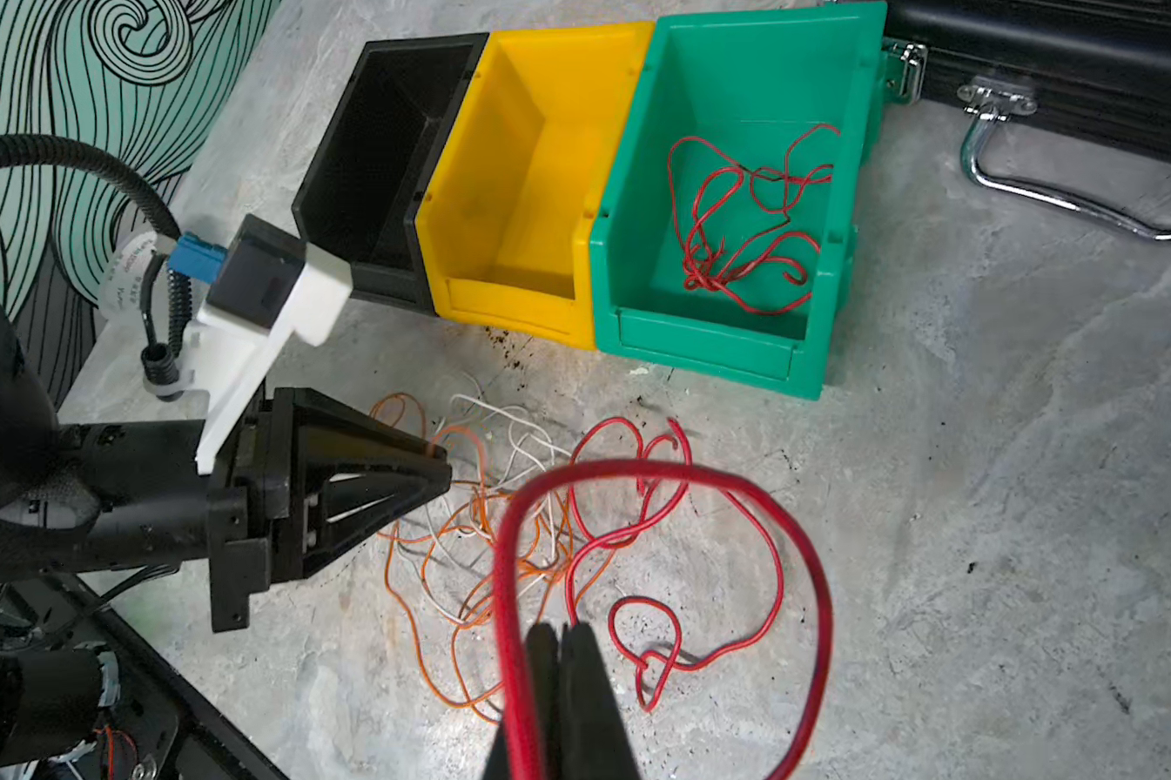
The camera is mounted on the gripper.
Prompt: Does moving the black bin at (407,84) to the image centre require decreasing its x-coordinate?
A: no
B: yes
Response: A

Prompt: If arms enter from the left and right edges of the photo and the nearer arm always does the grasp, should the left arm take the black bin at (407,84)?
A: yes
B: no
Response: A

